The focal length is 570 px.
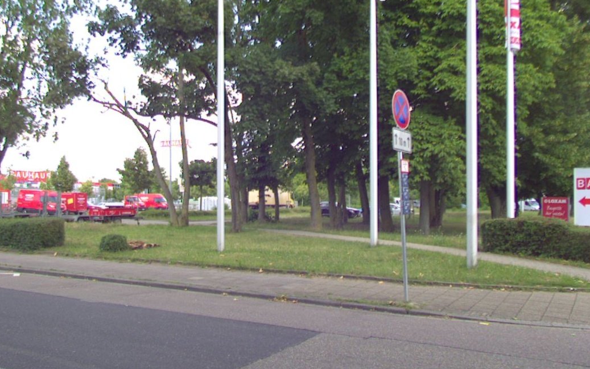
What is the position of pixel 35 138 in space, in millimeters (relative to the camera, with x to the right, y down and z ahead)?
(-13875, -2389, 28888)

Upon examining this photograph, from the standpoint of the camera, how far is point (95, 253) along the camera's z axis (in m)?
14.9

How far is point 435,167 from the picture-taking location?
21066 millimetres

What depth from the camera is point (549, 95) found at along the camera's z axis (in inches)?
1058

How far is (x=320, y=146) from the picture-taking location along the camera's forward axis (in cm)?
2444

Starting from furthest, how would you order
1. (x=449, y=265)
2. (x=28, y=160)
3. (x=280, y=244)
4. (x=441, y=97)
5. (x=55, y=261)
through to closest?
1. (x=28, y=160)
2. (x=441, y=97)
3. (x=280, y=244)
4. (x=55, y=261)
5. (x=449, y=265)

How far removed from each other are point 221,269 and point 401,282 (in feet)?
13.0

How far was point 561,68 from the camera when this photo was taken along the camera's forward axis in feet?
80.9

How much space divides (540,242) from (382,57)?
26.3 ft

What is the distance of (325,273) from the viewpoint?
37.5 ft

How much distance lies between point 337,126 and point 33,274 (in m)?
15.2

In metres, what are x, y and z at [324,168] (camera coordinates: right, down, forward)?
(1.28, -0.72, 26.02)

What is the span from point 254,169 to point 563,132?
14625 millimetres

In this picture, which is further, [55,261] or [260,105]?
[260,105]

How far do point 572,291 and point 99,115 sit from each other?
23.3m

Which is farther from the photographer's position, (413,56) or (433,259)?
(413,56)

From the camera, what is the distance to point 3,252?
16021 millimetres

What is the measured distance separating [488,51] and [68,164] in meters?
51.6

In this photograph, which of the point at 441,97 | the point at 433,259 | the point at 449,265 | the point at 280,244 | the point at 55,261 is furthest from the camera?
the point at 441,97

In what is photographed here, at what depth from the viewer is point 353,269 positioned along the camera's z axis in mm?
11583

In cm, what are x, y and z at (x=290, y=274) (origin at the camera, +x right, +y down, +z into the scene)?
(-12, 177, 1163)

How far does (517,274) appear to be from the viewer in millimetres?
11047
